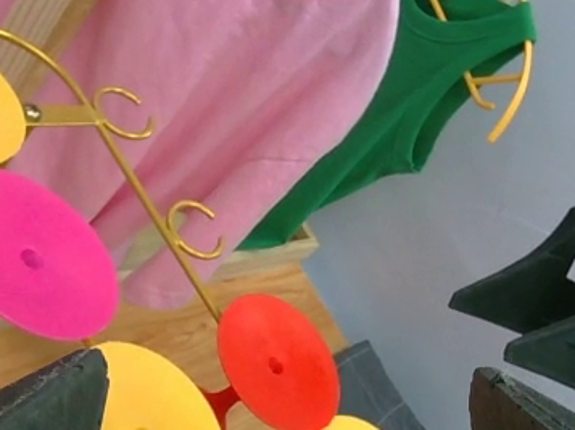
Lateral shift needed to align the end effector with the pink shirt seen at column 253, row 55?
30 mm to the left

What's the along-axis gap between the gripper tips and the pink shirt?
327 mm

